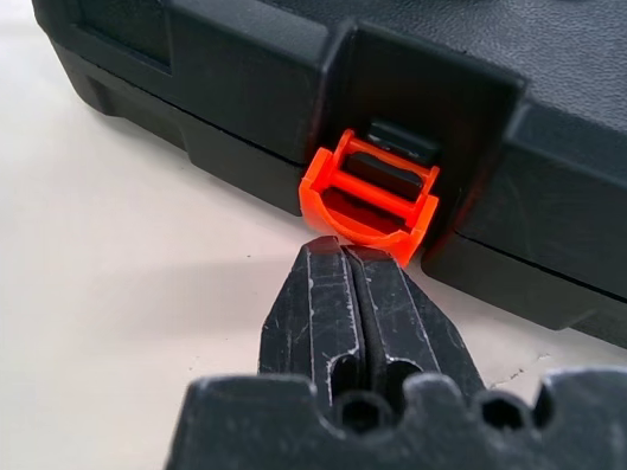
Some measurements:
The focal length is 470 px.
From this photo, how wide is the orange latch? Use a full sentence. A grasp on the orange latch requires a jaw opening of about 0.028m.
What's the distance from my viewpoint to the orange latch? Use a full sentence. The camera depth at the orange latch is 0.101m.
